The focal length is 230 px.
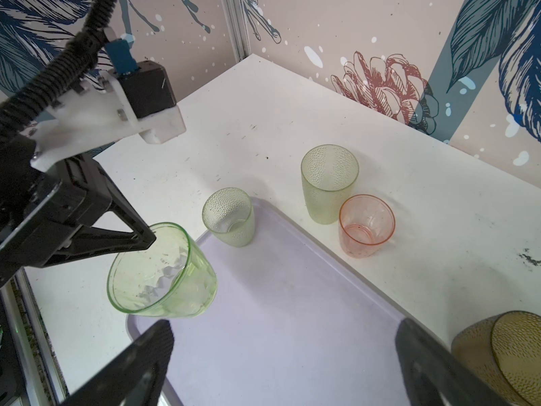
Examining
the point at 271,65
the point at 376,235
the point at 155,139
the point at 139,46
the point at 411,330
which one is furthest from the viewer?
the point at 271,65

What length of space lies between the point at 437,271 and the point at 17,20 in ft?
2.645

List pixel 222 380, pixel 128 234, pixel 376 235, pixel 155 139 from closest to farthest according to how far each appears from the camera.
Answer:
pixel 155 139
pixel 128 234
pixel 222 380
pixel 376 235

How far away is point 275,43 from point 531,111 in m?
0.580

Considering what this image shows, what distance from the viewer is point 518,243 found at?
1.081ft

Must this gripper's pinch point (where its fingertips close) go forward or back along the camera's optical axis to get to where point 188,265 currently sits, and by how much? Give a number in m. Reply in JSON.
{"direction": "forward", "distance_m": 0.097}

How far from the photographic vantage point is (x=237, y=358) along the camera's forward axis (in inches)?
12.30

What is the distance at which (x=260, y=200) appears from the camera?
0.429 metres

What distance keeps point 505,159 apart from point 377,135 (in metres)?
0.229

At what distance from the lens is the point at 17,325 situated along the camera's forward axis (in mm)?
378

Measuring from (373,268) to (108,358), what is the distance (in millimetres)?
402

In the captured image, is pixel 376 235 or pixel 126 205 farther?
pixel 376 235

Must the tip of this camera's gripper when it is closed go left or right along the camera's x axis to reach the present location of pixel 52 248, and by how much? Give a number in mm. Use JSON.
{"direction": "left", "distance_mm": 129}

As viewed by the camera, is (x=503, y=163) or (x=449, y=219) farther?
(x=503, y=163)

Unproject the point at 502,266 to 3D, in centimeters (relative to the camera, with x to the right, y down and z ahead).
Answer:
(34.6, 8.9, 31.7)

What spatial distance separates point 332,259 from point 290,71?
51.5 cm

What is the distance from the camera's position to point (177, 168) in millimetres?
504

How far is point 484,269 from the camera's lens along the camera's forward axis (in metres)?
0.320

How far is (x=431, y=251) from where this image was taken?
13.52 inches

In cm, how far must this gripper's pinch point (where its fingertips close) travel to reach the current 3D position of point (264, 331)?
25.7

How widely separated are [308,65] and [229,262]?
0.516m

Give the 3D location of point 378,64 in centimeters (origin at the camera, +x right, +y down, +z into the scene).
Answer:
(23.2, -27.7, 47.0)

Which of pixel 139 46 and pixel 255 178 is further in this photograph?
pixel 139 46

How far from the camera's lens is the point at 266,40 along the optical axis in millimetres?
654

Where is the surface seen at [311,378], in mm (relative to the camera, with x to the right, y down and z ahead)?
(53, 207, 289)

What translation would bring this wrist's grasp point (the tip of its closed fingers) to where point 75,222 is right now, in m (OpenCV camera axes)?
(-0.118, -0.039, 0.046)

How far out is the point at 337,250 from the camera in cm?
36.7
